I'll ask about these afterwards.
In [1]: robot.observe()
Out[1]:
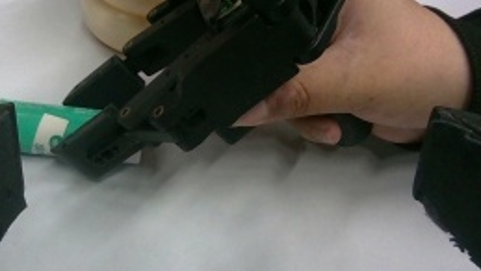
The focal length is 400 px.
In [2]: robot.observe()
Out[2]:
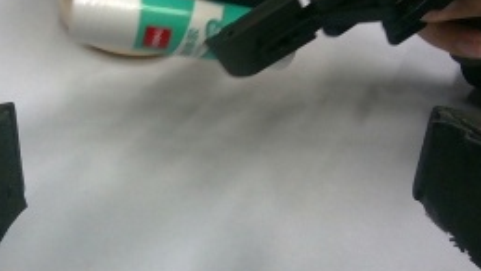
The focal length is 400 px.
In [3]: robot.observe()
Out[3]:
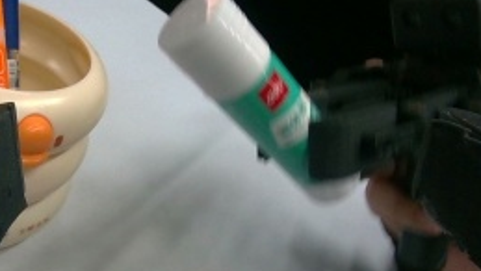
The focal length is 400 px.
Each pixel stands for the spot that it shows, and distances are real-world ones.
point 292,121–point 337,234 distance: 26 centimetres
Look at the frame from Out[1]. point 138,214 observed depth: 19 centimetres
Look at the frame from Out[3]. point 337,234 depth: 37 centimetres
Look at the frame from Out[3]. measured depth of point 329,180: 15 centimetres
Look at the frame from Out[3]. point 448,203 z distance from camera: 9 centimetres
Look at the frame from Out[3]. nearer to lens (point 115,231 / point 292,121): point 292,121
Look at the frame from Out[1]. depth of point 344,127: 20 centimetres
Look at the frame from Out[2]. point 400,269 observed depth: 20 centimetres
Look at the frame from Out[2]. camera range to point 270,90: 27 centimetres
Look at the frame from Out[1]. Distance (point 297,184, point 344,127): 4 centimetres
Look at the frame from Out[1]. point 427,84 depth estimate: 18 centimetres
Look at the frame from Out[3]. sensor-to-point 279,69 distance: 13 centimetres
